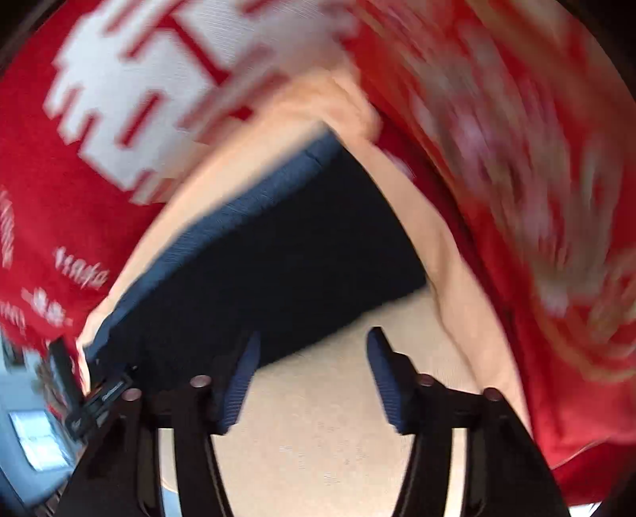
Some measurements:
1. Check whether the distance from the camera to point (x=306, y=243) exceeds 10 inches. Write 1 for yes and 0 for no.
0
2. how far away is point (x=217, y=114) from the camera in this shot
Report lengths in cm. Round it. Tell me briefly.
The z-distance from the camera to point (x=217, y=114) is 19 centimetres.
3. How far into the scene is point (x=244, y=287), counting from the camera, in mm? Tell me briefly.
The depth of point (x=244, y=287) is 204 millimetres.
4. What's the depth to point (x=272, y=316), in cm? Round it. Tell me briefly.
Point (x=272, y=316) is at a depth of 19 centimetres.
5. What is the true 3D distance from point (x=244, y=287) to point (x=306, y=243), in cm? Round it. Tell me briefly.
Going straight from point (x=244, y=287) to point (x=306, y=243) covers 7 centimetres.
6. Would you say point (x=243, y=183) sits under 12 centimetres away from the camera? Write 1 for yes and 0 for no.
0
